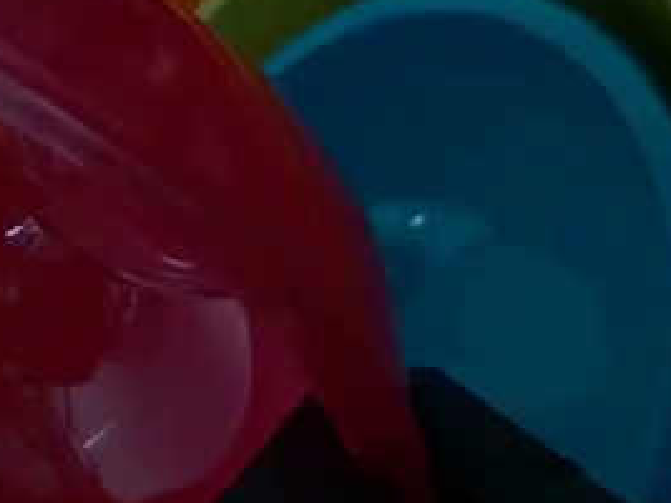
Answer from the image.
distance camera to the bowl at column 169, row 421: 137mm
distance camera to the point at column 177, row 343: 137mm
distance camera to the point at column 234, row 257: 71mm
distance camera to the point at column 56, row 378: 143mm
distance camera to the point at column 358, row 41: 164mm
distance camera to the point at column 312, row 423: 84mm
